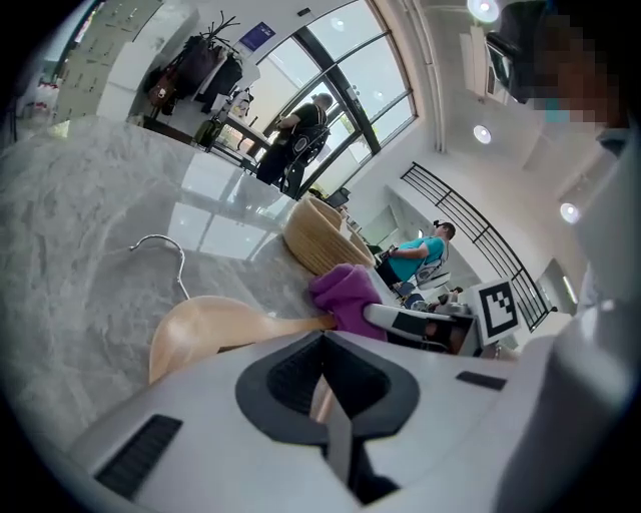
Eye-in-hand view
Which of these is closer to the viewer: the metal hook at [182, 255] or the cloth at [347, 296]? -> The metal hook is closer to the camera.
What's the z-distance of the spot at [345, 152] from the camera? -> 3.37 metres, roughly.
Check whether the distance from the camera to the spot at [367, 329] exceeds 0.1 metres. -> yes
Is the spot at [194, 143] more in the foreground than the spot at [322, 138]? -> no
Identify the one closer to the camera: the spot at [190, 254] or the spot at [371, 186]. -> The closer one is the spot at [190, 254].
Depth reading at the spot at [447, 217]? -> 3.43 metres.
